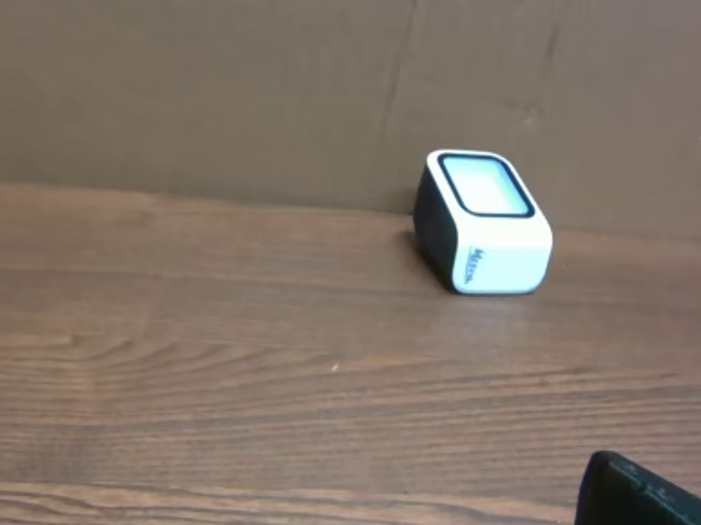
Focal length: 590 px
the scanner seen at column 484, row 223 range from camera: 50.5 cm
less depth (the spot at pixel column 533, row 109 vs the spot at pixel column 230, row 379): the spot at pixel column 230, row 379
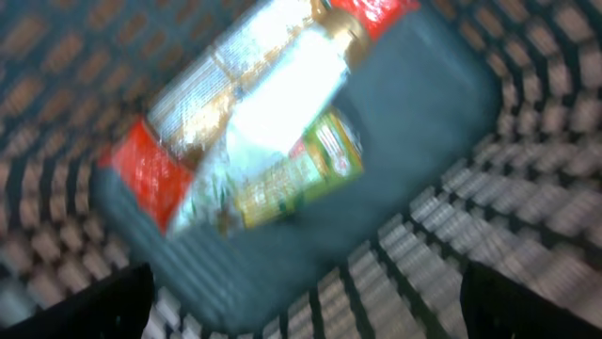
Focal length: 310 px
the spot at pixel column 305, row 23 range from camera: 25.7 cm
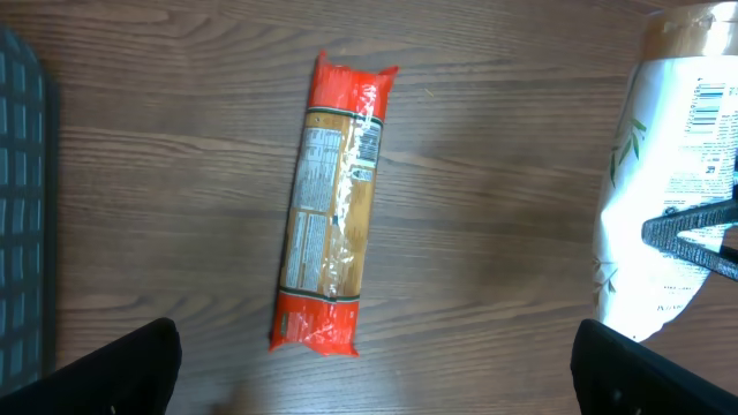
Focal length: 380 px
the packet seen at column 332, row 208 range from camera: 36.1 cm
